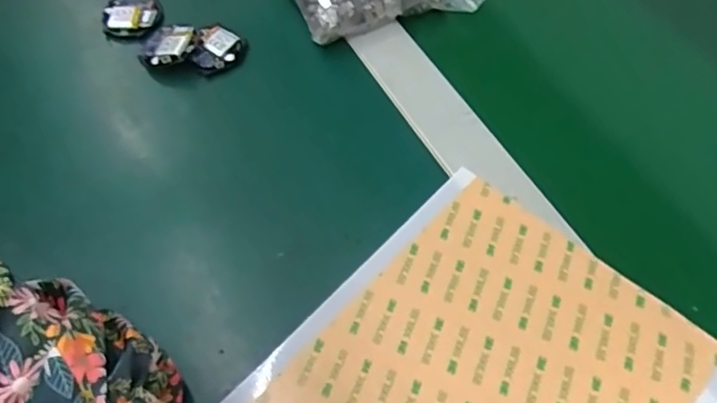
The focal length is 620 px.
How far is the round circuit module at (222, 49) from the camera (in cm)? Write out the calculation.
Edges: (191, 51), (246, 51)
Actual span ≈ 3.8 cm
Span in the image = 246 - 191 = 55 px
Depth = focal length · actual span / span in the image = 620 · 3.8 / 55 = 42.8 cm
